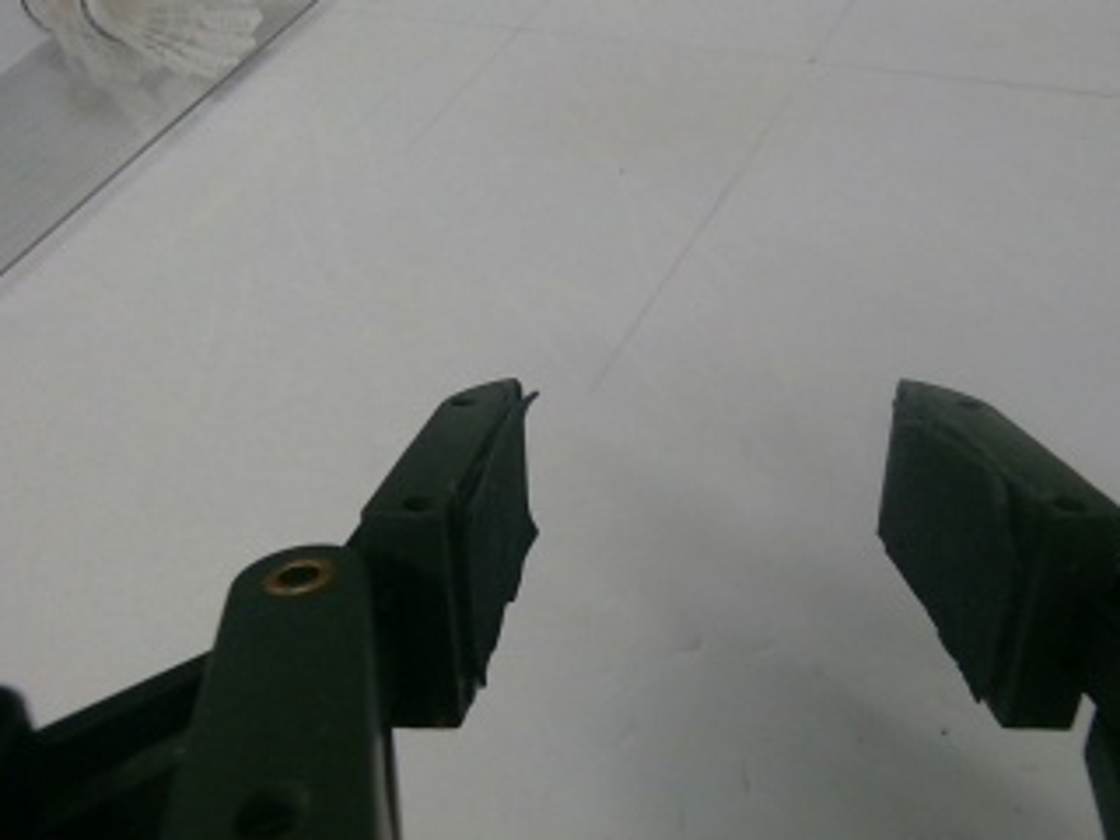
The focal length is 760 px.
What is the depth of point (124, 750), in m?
0.064
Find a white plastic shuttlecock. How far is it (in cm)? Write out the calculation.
Pixel: (124, 40)
Edge pixels: (61, 42), (253, 42)
Size in the image = 253 - 61 = 192 px
Actual size ≈ 8.0 cm
Depth = focal length · actual size / size in the image = 760 · 8.0 / 192 = 31.7 cm
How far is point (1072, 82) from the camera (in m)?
0.211
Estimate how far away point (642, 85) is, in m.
0.254
